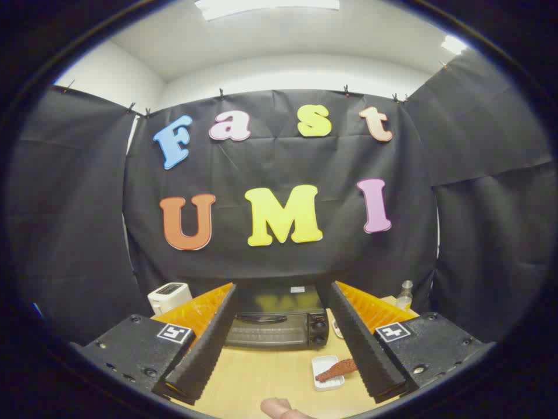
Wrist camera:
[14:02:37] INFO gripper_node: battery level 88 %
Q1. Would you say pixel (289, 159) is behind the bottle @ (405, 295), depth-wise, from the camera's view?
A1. Yes

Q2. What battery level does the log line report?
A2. The log line reports a battery level of 88%.

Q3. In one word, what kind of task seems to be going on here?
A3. Cooking

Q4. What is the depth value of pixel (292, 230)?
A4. About 0.866 metres

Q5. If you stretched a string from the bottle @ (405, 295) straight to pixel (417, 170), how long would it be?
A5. About 0.826 metres

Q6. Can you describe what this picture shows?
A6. A two-jawed gripper points at a light wooden table holding a toaster oven and a small white dish, with colourful letters spelling "Fast UMI" on a black curtain behind.

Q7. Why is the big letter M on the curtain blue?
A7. The letter M isn't blue; it's yellow.

